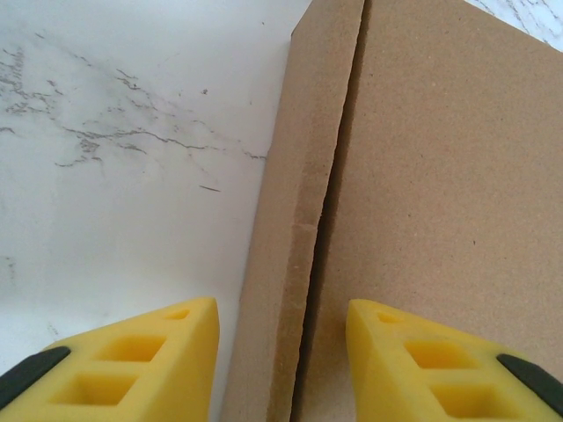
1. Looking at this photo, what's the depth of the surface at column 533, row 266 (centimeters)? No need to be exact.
13 cm
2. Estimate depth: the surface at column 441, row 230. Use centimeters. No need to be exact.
11 cm
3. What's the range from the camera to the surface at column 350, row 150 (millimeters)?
95 mm
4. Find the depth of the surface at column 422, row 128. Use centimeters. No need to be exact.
10 cm
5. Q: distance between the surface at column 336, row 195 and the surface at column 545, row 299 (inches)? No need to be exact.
4 in
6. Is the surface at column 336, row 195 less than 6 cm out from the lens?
no
